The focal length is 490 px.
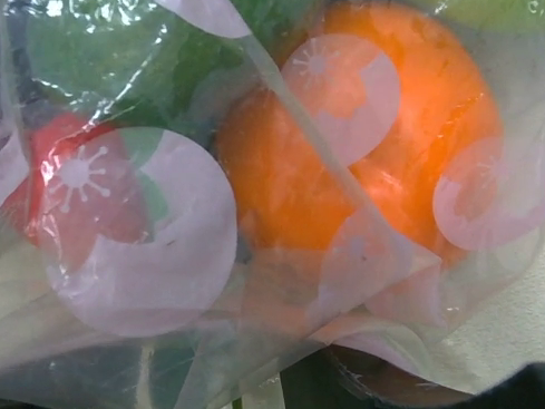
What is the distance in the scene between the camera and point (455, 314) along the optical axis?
6.41 inches

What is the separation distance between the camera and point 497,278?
16.3 cm

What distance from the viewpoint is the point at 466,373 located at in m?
0.169

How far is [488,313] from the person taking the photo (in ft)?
0.548
